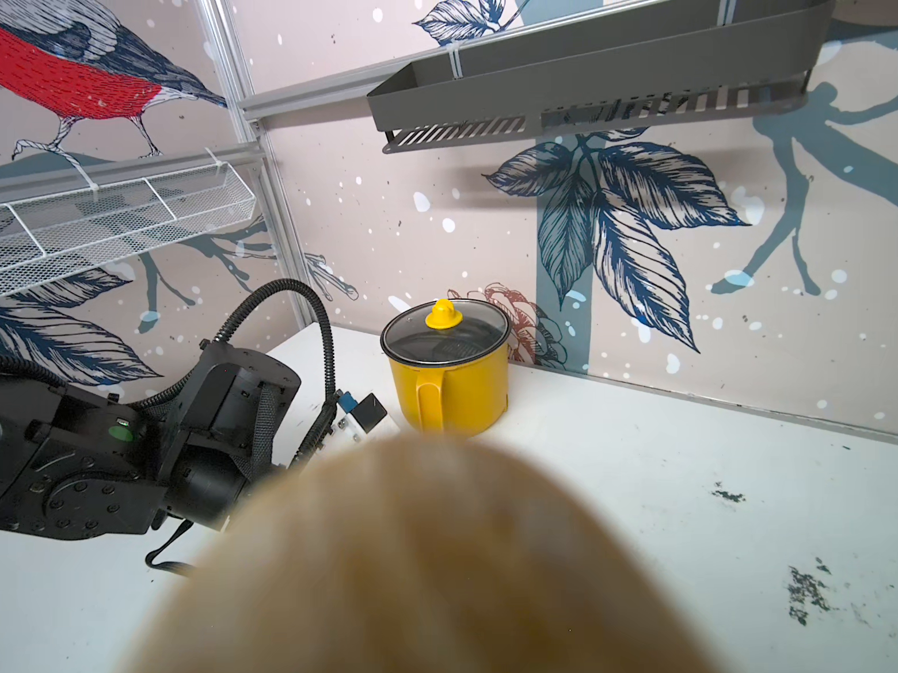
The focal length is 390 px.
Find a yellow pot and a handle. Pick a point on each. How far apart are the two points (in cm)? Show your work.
Yellow pot: at (442, 341), depth ≈ 48.2 cm
Handle: at (431, 418), depth ≈ 44.4 cm
Difference across the image ≈ 8.3 cm
Depth difference = 48.2 - 44.4 = 3.8 cm
Total distance = √(difference across the image² + depth difference²) = √(8.3² + 3.8²) = 9.1 cm
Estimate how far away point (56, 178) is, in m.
0.515
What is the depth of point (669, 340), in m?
0.548
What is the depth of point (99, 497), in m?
0.235
